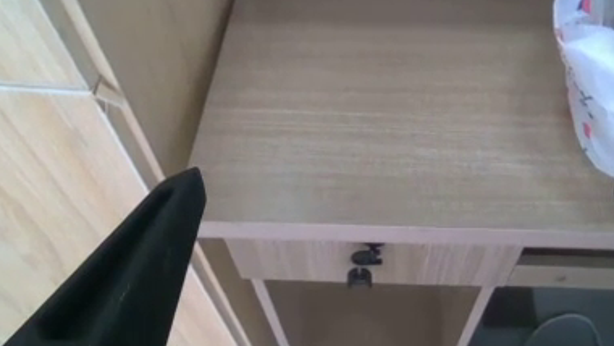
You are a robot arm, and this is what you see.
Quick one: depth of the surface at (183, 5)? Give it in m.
About 0.546 m

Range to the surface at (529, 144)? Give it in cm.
About 50.0 cm

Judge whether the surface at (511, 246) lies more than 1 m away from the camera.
No

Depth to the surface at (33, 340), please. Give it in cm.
About 8.4 cm

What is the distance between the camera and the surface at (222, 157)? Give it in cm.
About 51.5 cm

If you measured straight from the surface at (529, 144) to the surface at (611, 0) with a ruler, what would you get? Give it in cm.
About 24.7 cm

